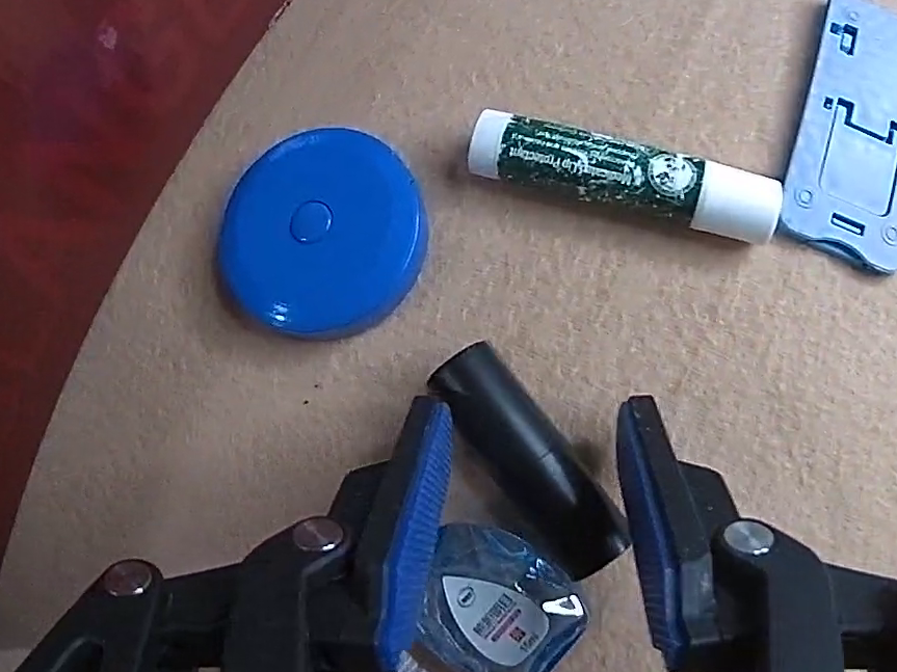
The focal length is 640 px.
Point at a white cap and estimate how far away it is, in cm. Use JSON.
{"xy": [738, 206], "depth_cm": 13.4}
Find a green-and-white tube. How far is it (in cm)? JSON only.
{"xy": [519, 150], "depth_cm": 14.0}
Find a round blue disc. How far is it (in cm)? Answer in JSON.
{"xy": [322, 238], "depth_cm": 13.7}
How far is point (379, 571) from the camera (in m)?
0.070
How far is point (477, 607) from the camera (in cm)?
10.9
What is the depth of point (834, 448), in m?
0.130
